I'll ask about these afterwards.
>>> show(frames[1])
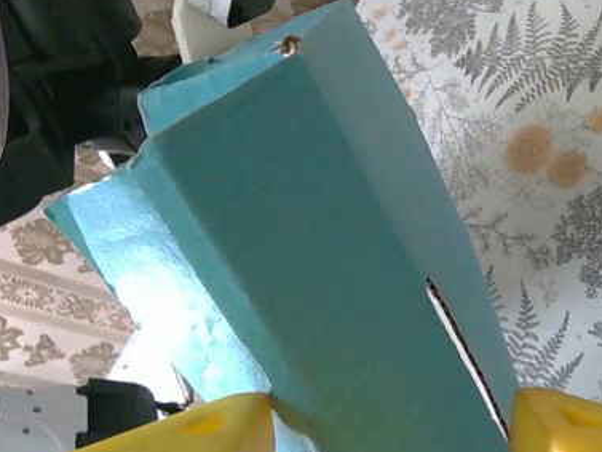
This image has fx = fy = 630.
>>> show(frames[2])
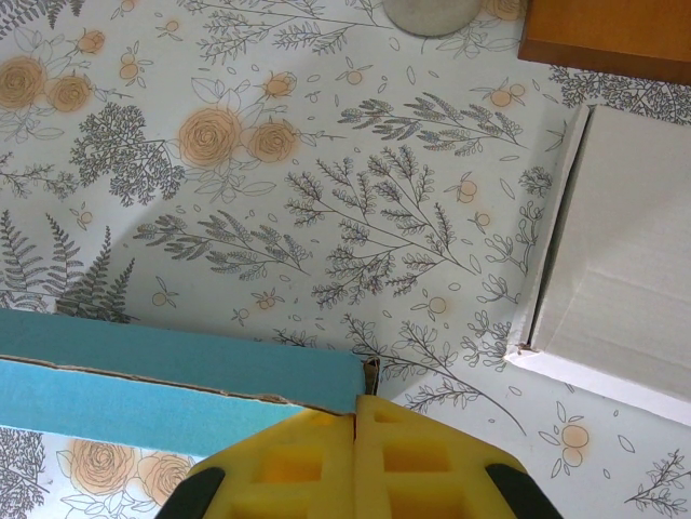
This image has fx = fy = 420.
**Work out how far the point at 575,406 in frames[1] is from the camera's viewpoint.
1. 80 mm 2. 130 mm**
1

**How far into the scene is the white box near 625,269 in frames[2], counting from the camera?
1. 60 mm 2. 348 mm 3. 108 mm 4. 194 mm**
4

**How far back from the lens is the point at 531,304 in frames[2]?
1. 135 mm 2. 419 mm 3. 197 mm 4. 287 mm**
3

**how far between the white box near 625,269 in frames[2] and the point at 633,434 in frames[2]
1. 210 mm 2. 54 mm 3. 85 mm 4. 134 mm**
3

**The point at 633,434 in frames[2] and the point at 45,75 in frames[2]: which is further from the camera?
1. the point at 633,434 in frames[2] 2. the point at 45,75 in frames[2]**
2

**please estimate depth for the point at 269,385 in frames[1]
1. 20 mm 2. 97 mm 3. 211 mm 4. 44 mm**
2

